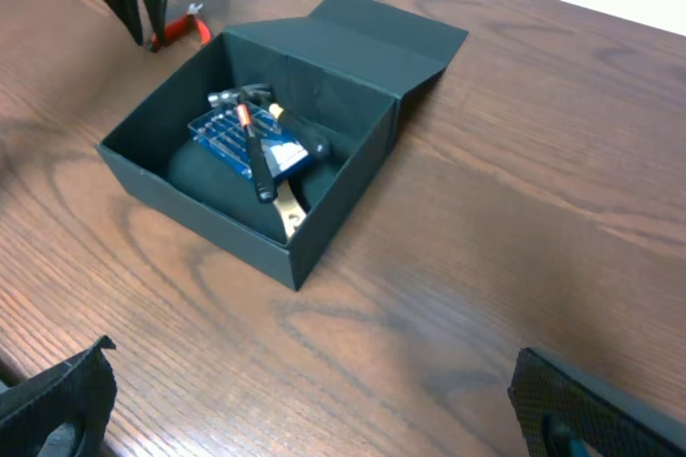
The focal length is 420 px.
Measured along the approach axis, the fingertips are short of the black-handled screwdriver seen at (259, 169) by 0.27 m.
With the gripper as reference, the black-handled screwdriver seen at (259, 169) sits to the left.
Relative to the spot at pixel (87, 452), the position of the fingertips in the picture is higher.
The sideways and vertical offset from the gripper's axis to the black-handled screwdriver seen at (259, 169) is 0.04 m left and 0.03 m down.
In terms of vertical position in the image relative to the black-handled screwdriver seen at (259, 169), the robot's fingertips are further down.
